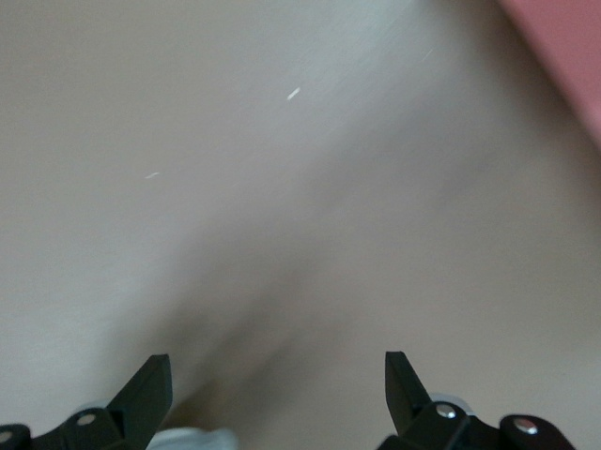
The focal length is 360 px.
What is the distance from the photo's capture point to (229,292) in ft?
0.999

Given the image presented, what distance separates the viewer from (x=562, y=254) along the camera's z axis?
0.317 m

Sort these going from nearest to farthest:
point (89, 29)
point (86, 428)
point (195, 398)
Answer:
1. point (86, 428)
2. point (89, 29)
3. point (195, 398)

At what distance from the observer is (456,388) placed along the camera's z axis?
32.8cm

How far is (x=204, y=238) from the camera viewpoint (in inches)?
11.70

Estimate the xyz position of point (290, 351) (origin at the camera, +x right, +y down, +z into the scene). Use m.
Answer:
(-0.011, 0.108, 0.314)

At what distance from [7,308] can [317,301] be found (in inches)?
10.08

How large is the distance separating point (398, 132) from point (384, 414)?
0.818 feet

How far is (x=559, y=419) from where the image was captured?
1.107ft

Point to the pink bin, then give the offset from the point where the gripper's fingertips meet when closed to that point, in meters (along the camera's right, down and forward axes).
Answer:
(564, 38), offset (0.224, -0.213, 0.129)

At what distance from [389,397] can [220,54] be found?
0.854 ft

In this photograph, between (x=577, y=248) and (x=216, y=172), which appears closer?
(x=216, y=172)

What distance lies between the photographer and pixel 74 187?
28.6cm

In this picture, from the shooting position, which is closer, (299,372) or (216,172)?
(216,172)

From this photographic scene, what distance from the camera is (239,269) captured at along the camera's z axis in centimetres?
30.2

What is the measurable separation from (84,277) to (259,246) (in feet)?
0.480

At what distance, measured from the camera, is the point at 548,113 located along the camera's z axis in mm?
298

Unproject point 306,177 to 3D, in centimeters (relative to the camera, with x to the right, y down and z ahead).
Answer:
(0.3, -4.0, 29.5)
